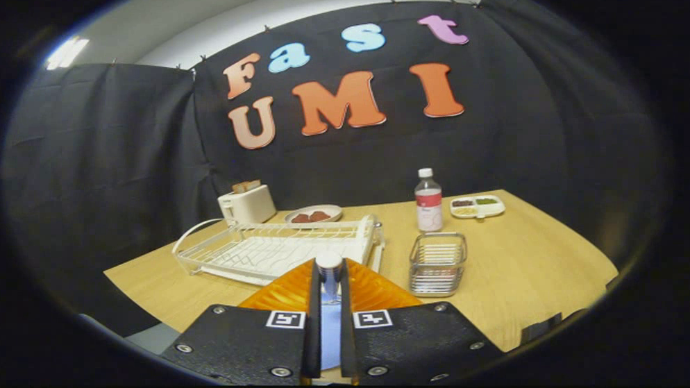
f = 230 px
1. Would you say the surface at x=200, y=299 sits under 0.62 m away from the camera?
Yes
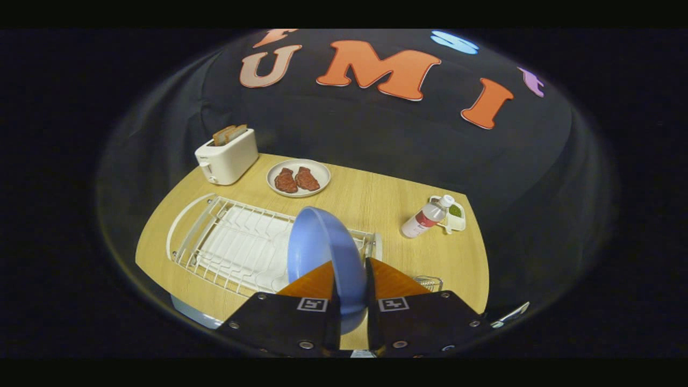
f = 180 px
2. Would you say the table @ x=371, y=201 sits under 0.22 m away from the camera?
No
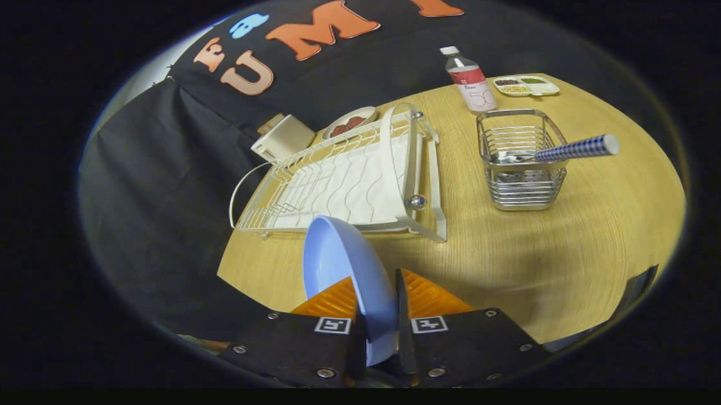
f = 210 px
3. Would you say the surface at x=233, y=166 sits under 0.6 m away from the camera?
No
